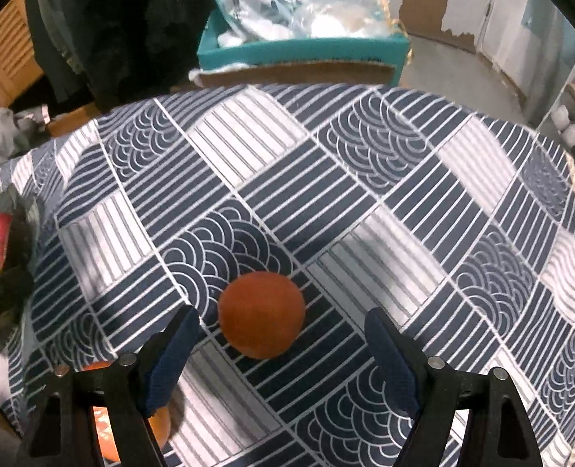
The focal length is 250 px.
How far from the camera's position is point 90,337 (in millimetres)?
135

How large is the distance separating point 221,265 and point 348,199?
0.10m

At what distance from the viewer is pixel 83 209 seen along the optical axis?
0.557ft

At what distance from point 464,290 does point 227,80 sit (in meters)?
0.43

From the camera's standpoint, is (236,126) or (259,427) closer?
(259,427)

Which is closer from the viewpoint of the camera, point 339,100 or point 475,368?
point 475,368

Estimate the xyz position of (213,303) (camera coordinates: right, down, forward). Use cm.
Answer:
(-4.7, 4.5, 15.3)

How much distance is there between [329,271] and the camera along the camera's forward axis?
0.16 m

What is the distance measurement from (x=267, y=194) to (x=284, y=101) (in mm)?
82

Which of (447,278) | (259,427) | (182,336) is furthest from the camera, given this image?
(447,278)

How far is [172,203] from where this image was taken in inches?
7.02

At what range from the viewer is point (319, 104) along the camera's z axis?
0.607 ft

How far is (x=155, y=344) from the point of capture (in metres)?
0.08

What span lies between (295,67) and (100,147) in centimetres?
30.7

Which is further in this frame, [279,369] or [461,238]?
[461,238]

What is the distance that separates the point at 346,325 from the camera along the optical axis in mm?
145

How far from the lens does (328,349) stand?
0.457ft

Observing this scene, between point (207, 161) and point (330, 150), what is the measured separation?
97mm

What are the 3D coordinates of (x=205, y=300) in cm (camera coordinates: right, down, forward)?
(-5.3, 4.3, 15.4)

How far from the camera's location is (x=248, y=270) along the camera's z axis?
0.527 feet

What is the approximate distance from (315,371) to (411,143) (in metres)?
0.18

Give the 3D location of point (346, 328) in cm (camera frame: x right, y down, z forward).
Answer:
(3.7, 5.8, 14.4)

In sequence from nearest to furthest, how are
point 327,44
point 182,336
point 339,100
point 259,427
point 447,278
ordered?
point 182,336 < point 259,427 < point 447,278 < point 339,100 < point 327,44
